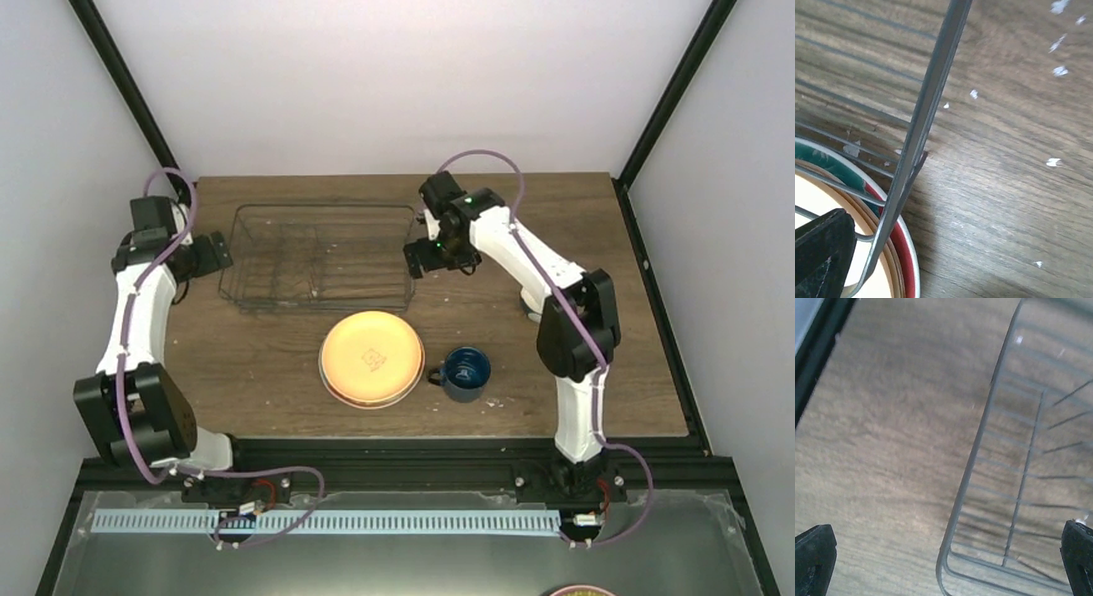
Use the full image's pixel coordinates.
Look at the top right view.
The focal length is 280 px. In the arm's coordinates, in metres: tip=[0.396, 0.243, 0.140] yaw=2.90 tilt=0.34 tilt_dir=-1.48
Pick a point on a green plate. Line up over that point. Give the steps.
Green plate: pixel (899, 254)
Where the gripper would land: (1003, 152)
Offset right in the image ~ -0.077 m
Offset up in the image ~ -0.077 m
Image right, in the arm's axes = (cos(yaw), sin(yaw)) = (cos(2.90), sin(2.90)) = (-0.971, 0.239)
Image up, in the arm's axes = (-sin(yaw), cos(yaw)) = (-0.239, -0.971)
Move = offset right * image right + offset up * image up = -0.077 * (-0.971, 0.239) + (-0.077) * (-0.239, -0.971) = (0.093, 0.056) m
Goal = tip + move = (0.396, 0.243) + (0.093, 0.056) = (0.489, 0.299) m
Distance to move = sqrt(0.093**2 + 0.056**2) = 0.109 m
Lined up to begin with (within 0.02 m)? 0.109 >= 0.02, so no
